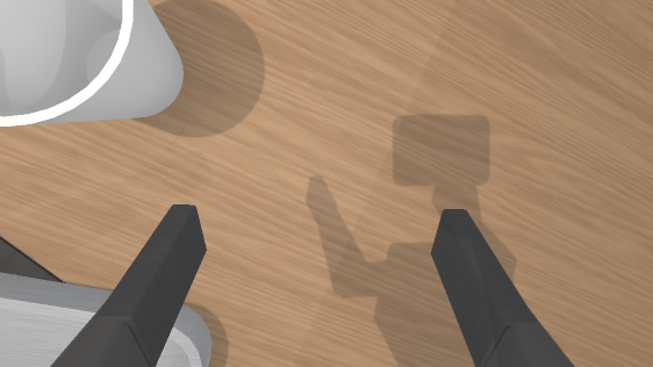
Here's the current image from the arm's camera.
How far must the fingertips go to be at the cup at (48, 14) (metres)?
0.158 m.
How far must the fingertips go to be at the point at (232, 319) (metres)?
0.138 m.
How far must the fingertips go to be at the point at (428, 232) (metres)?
0.138 m.
